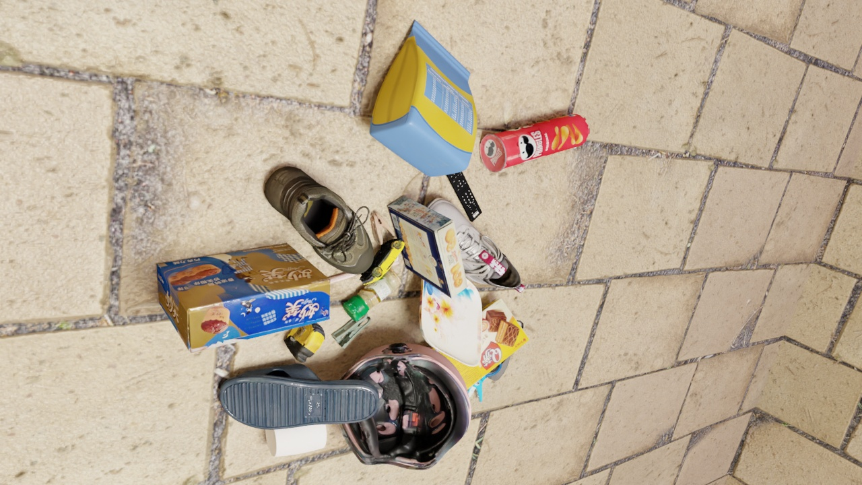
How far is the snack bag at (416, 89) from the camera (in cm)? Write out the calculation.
Edge pixels: (423, 28), (423, 173)
Actual size across the line of sight ≈ 23.7 cm
Size in pixels = 173 − 28 = 145 px
Focal length ≈ 620 px
Distance from the camera = focal length × actual size ÷ size in pixels = 620 × 23.7 ÷ 145 = 101.3 cm
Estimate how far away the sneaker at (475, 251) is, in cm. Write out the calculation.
Edge pixels: (436, 198), (520, 292)
Actual size across the line of sight ≈ 23.9 cm
Size in pixels = √((520 − 436)² + (292 − 198)²) = 126 px
Distance from the camera = focal length × actual size ÷ size in pixels = 620 × 23.9 ÷ 126 = 117.6 cm
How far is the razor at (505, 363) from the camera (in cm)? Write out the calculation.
Edge pixels: (524, 324), (492, 380)
Actual size across the line of sight ≈ 14.6 cm
Size in pixels = √((524 − 492)² + (380 − 324)²) = 64 px
Distance from the camera = focal length × actual size ÷ size in pixels = 620 × 14.6 ÷ 64 = 141.4 cm
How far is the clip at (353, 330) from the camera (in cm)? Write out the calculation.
Edge pixels: (339, 345), (368, 316)
Actual size across the line of sight ≈ 7.5 cm
Size in pixels = √((368 − 339)² + (345 − 316)²) = 41 px
Distance from the camera = focal length × actual size ÷ size in pixels = 620 × 7.5 ÷ 41 = 113.4 cm
